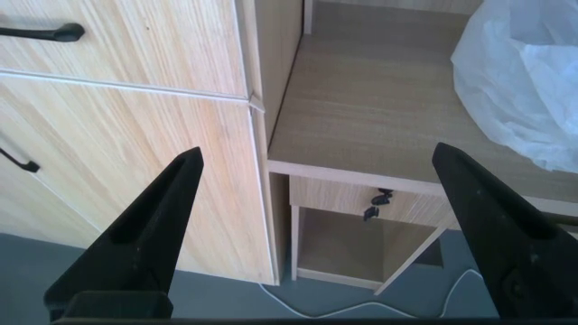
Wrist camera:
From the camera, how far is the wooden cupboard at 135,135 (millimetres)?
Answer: Somewhere near 379 mm.
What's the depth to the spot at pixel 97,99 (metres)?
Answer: Looks like 0.334 m.
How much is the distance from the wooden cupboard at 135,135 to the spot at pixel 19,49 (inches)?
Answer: Around 5.4 in.
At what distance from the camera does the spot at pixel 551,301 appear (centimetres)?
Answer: Roughly 6.9 cm.
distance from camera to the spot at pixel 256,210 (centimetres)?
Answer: The spot at pixel 256,210 sits about 49.7 cm away.
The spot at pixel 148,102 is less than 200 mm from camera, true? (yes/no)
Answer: no
